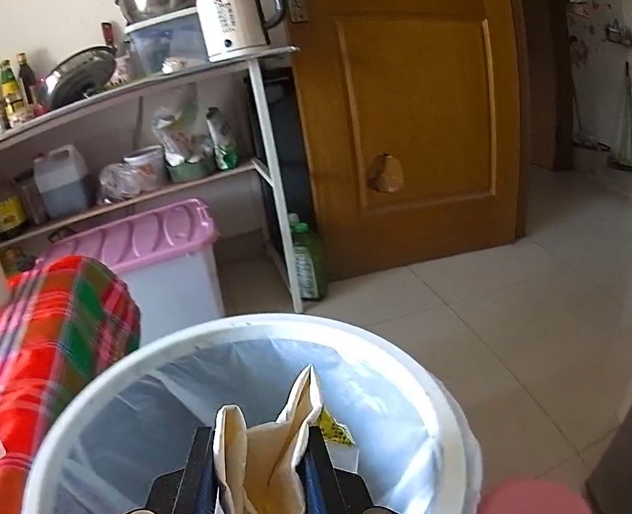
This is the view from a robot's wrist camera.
Q1. Please estimate how far the point at column 392, row 232 lies from the point at column 243, row 307. Measure in cm. Round it.
A1. Around 52 centimetres.

Q2. Please estimate how far the point at column 18, row 292 lies from the point at column 163, row 237. Measure in cm. Round it.
A2. Around 61 centimetres.

Q3. Please estimate how far the point at column 306, row 152 lies from the point at column 242, row 421. Measure in cm. Round it.
A3. Around 110 centimetres.

Q4. How far away from the viewer does the point at column 211, row 129 sit? Measure in cm. Round it.
A4. Around 115 centimetres.

